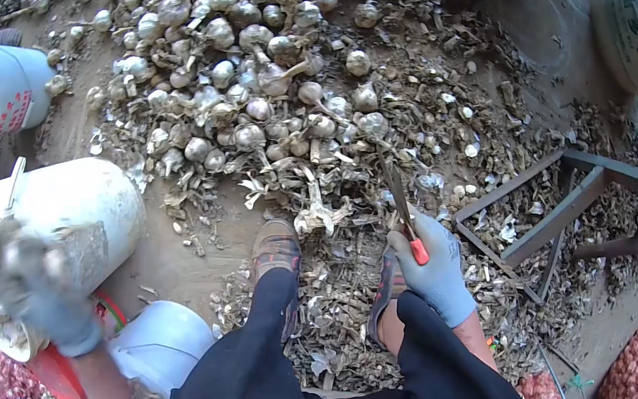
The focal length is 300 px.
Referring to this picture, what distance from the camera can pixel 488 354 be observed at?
1.051 feet

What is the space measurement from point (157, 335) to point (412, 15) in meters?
0.788

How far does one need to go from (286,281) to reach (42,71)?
76.6 cm

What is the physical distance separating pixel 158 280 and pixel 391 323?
53.8 centimetres

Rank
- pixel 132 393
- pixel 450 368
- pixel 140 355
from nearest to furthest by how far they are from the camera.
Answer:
1. pixel 450 368
2. pixel 132 393
3. pixel 140 355

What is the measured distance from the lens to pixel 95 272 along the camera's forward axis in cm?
40.5

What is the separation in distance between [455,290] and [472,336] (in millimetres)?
71

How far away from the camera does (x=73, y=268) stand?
0.338 meters

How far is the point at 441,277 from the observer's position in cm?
33.7

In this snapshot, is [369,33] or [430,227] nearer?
[430,227]

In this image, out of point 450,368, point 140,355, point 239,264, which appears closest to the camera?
point 450,368

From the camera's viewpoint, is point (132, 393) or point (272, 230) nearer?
point (132, 393)

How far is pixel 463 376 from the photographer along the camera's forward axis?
0.208 m

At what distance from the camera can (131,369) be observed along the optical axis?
0.383 metres

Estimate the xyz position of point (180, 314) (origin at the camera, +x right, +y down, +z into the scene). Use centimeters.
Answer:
(-32.4, 27.4, 61.8)

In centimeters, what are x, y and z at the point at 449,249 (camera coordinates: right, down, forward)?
(16.5, 5.8, 34.3)

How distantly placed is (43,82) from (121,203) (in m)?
0.411

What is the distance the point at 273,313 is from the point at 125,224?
41.8 centimetres

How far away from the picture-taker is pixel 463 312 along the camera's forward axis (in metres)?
0.339

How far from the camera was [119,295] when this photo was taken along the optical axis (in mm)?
622

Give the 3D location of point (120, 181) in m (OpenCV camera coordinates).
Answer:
(-0.405, -0.045, 0.520)

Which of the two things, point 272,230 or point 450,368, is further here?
point 272,230

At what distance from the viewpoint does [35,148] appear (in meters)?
0.555
